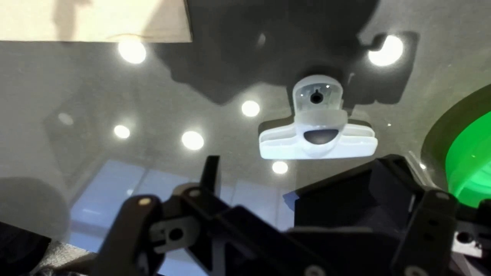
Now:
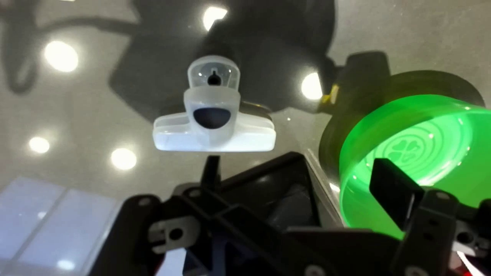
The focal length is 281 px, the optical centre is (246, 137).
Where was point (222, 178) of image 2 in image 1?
[319, 180]
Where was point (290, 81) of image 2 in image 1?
[392, 90]
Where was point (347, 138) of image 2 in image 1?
[456, 141]
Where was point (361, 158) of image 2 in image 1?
[479, 167]
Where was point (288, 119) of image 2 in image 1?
[389, 124]
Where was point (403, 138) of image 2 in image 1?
out of view
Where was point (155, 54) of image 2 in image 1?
[260, 78]
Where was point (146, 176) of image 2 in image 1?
[249, 179]
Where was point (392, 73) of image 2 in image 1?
out of view
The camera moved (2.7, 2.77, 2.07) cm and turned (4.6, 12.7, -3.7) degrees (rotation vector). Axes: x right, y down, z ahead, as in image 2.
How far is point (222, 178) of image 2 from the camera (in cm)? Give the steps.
In image 1: (319, 180)
Lens distortion: small
With the camera's turn undone = (319, 180) rotated by (-4.6, -12.7, 3.7) degrees = (252, 204)
Parallax in x = 252 - 222 = 30 px
Pixels from centre = 252 - 246 = 6 px
Depth = (focal length * move right - pixels from centre * move ahead) / parallax = (281 * 2.7 - 6 * 2.07) / 30 = (758.7 - 12.42) / 30 = 746.28 / 30 = 24.9 cm
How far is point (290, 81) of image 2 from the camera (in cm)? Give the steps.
In image 1: (392, 90)
Lens distortion: small
With the camera's turn undone = (392, 90) rotated by (-4.6, -12.7, 3.7) degrees = (321, 123)
Parallax in y = 123 - 81 = 42 px
Pixels from centre = 123 - 137 = -14 px
Depth = (focal length * move down - pixels from centre * move ahead) / parallax = (281 * 2.77 - (-14) * 2.07) / 42 = (778.37 - (-28.98)) / 42 = 807.35 / 42 = 19.2 cm
